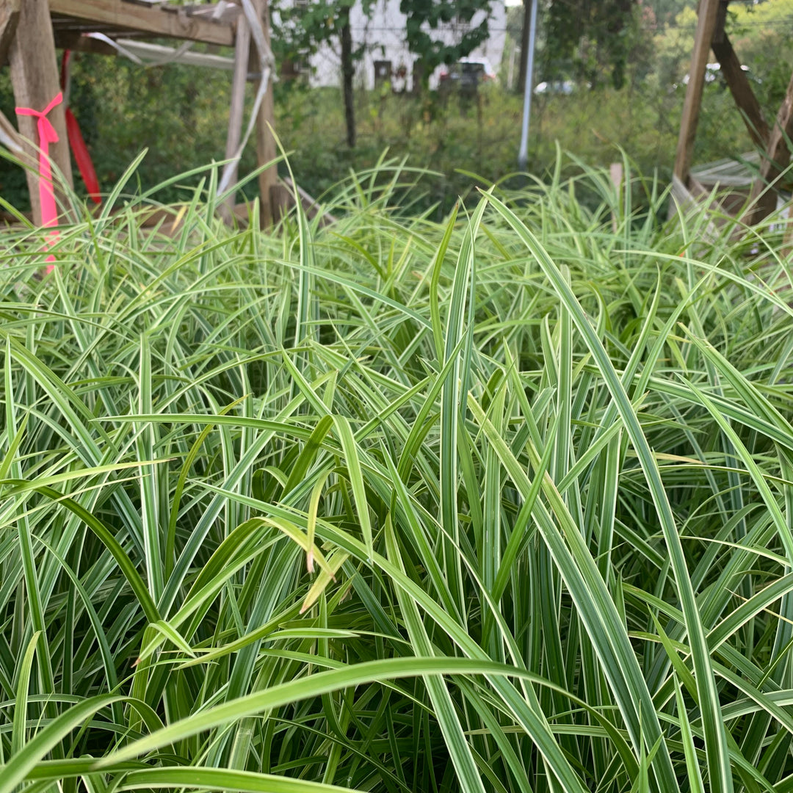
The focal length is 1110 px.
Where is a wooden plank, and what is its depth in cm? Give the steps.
Position in the image: (237, 102)
Edges: (227, 219), (244, 17)
Size in the image = sqrt((244 - 227)^2 + (219 - 17)^2) = 203 px
Actual size: about 72.1 cm
Depth = focal length * actual size / size in the image = 1110 * 72.1 / 203 = 394.2 cm
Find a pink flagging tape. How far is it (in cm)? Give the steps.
Position in the image: (45, 166)
Edges: (42, 110), (51, 270)
Size in the image = sqrt((51 - 42)^2 + (270 - 110)^2) = 160 px
Actual size: about 38.3 cm
Depth = focal length * actual size / size in the image = 1110 * 38.3 / 160 = 265.7 cm
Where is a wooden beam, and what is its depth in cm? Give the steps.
Position in the image: (741, 91)
Edges: (721, 37), (764, 147)
Size in the image = sqrt((764 - 721)^2 + (147 - 37)^2) = 118 px
Actual size: about 40.7 cm
Depth = focal length * actual size / size in the image = 1110 * 40.7 / 118 = 382.9 cm
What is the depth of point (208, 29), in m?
3.99
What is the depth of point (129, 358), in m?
2.15
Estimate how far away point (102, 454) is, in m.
1.94
